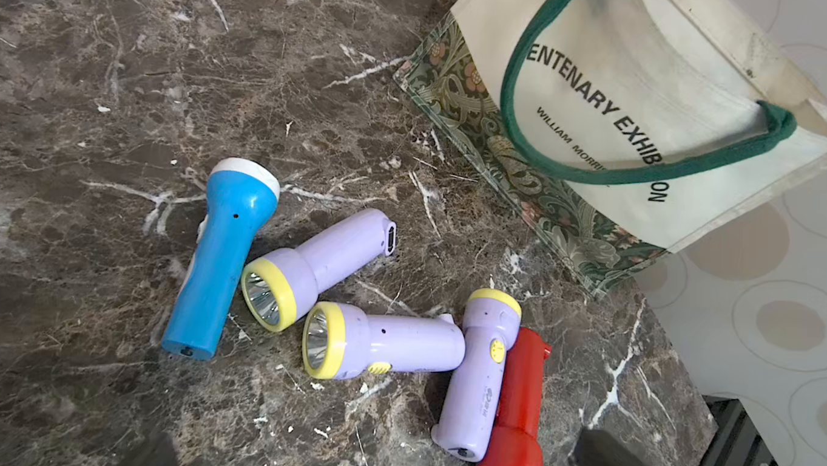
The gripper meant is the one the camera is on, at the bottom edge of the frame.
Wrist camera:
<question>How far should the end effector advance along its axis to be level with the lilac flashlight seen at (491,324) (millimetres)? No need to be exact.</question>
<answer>194 mm</answer>
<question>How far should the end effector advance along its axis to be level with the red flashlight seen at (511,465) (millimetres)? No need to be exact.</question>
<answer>117 mm</answer>
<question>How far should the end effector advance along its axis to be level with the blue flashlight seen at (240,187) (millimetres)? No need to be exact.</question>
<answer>181 mm</answer>
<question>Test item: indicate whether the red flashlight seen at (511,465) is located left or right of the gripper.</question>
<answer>right</answer>
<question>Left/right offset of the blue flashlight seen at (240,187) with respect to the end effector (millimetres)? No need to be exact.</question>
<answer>left by 85 mm</answer>
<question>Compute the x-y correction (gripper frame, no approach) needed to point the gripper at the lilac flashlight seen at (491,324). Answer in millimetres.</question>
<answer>right by 93 mm, then down by 126 mm</answer>
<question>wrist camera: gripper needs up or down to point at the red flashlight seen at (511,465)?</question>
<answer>down</answer>
